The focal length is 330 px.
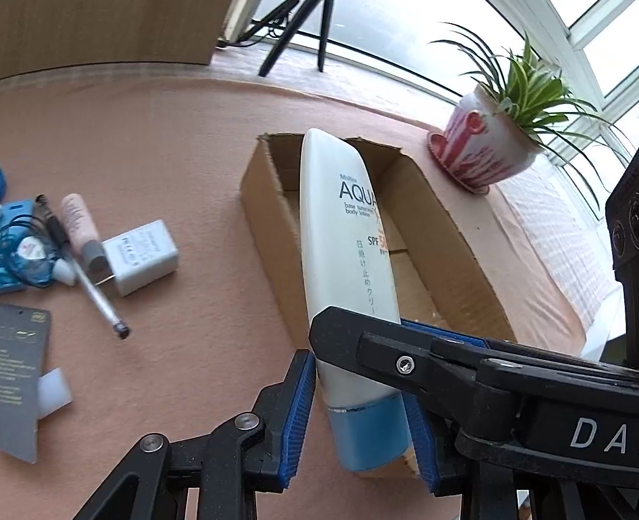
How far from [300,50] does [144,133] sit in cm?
40.8

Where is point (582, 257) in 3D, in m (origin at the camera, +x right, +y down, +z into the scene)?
(0.795, -0.017, 0.752)

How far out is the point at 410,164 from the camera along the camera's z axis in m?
0.320

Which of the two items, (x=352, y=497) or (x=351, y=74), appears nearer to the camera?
(x=352, y=497)

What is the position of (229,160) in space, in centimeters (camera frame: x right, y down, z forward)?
(-8.8, -9.6, 29.7)

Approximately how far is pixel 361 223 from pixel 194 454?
3.92 inches

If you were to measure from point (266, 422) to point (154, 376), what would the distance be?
0.134 meters

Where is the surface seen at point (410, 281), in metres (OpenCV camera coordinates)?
(0.089, 0.021, 0.310)

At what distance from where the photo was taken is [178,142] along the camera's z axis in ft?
0.921

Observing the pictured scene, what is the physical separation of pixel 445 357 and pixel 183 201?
0.242 meters

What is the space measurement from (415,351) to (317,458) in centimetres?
15.8

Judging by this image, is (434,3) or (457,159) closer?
(457,159)

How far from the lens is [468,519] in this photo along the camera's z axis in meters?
0.043

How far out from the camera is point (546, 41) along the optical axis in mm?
608

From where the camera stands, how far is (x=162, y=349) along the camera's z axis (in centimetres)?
18.6

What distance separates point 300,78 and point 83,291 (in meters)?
0.442

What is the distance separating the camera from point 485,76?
1.482ft

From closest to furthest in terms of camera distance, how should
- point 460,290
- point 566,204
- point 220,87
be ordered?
point 460,290
point 220,87
point 566,204

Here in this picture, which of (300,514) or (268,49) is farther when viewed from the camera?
(268,49)

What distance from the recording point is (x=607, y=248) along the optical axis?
1.161 m

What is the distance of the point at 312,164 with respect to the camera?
0.410 ft

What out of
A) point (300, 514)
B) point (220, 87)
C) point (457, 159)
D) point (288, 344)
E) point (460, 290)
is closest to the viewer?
point (300, 514)

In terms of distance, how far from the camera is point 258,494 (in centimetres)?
16.0
